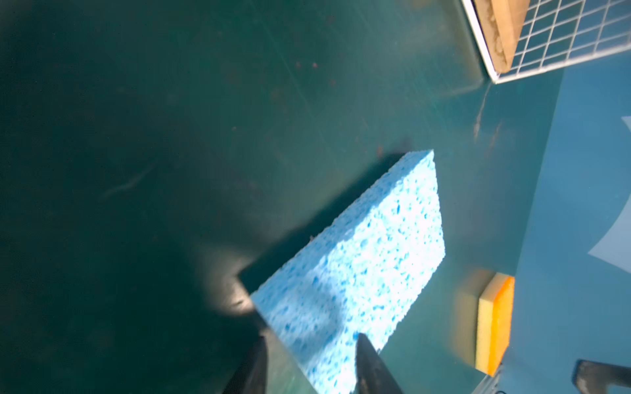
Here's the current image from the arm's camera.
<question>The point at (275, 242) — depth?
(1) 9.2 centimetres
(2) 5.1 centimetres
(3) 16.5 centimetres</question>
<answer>1</answer>
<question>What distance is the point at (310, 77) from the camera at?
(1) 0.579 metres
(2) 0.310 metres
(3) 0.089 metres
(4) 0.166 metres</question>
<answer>3</answer>
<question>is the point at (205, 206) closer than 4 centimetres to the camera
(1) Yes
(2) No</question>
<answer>2</answer>
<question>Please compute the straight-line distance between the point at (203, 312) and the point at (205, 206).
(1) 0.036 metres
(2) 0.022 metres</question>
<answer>1</answer>
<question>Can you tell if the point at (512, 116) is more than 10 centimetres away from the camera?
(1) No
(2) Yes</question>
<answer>2</answer>
